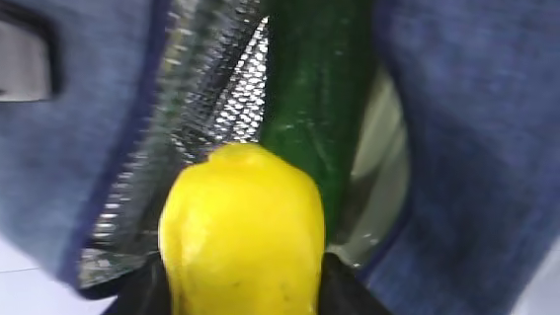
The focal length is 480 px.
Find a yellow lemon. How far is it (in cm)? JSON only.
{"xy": [242, 231], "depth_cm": 9.9}
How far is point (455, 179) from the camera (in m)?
0.11
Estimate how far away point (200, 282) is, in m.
0.10
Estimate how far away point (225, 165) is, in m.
0.10
